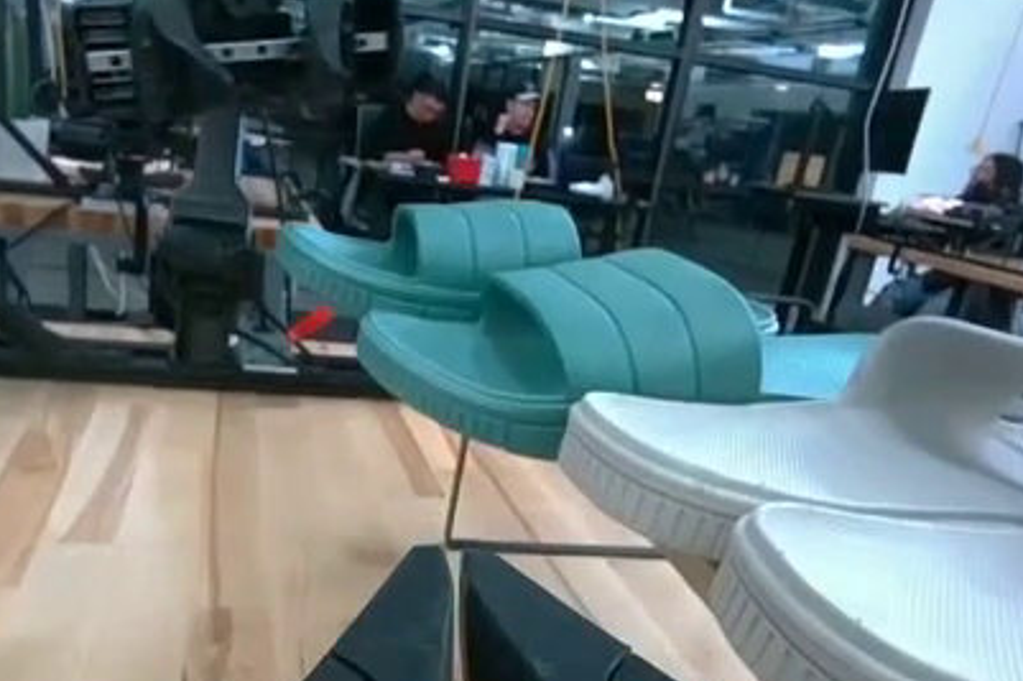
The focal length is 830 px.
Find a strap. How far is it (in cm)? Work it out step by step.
Pixel: (468, 241)
Edges: (391, 246), (580, 246)
Span in pixels = 580 − 391 = 189 px
Physical span ≈ 8.7 cm
Distance from the camera = focal length × physical span ÷ span in pixels = 830 × 8.7 ÷ 189 = 38.2 cm
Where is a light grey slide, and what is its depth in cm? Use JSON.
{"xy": [940, 636], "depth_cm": 15.9}
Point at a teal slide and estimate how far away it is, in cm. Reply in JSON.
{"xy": [628, 320], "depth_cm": 30.1}
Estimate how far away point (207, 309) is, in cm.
74.1
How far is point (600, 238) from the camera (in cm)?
504.9
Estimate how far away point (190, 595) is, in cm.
45.4
